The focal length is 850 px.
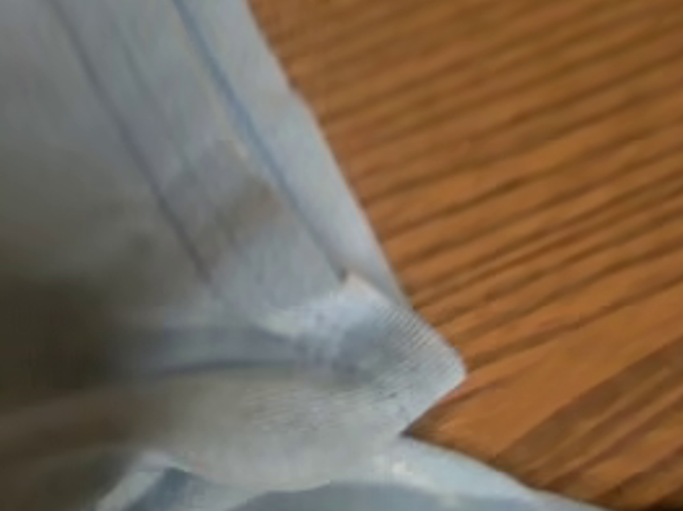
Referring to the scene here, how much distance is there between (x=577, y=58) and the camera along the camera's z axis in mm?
155

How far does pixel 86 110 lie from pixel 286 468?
66mm

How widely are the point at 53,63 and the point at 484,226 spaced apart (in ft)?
0.249

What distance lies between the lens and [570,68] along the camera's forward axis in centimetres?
15.4

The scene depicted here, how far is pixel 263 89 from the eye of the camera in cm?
13.5

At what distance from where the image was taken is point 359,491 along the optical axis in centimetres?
14.3

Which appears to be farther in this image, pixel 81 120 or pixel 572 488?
pixel 572 488

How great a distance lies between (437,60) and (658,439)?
0.258ft

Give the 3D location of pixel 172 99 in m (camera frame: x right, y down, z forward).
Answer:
(-0.026, -0.024, 0.130)

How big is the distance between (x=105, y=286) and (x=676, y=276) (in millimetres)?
101

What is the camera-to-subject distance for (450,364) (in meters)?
0.149

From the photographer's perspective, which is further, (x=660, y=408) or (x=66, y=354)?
(x=660, y=408)

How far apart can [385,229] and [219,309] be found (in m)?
0.031

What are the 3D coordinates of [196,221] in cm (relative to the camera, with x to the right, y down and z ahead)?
(-2.3, -0.5, 13.2)

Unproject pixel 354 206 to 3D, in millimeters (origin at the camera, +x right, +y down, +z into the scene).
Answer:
(1, -8, 141)

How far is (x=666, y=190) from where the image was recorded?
0.532ft

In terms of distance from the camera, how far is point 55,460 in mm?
125

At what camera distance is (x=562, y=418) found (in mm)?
157

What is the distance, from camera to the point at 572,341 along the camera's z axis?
157mm

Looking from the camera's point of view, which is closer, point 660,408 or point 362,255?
point 362,255
